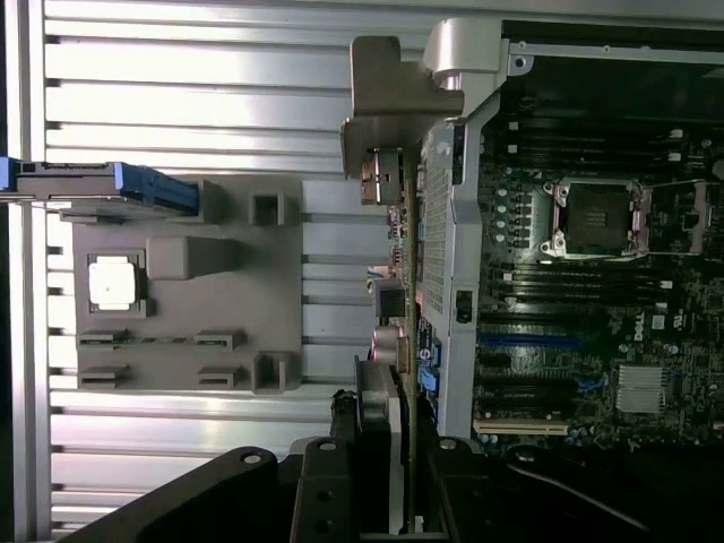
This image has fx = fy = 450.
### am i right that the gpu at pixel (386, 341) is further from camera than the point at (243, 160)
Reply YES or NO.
NO

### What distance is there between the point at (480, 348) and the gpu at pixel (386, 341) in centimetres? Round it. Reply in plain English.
A string stretched from the point at (480, 348) to the gpu at pixel (386, 341) would measure 29 cm.

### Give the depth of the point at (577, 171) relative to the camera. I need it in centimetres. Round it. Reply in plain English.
The point at (577, 171) lies at roughly 41 cm from the camera.

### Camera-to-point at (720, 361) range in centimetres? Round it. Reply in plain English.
In camera coordinates, the point at (720, 361) has a depth of 42 cm.

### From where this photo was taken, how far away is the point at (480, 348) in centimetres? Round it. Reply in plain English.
Looking through the camera, the point at (480, 348) is about 42 cm away.

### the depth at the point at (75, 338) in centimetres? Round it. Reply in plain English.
Seen from the camera, the point at (75, 338) lies at a depth of 44 cm.

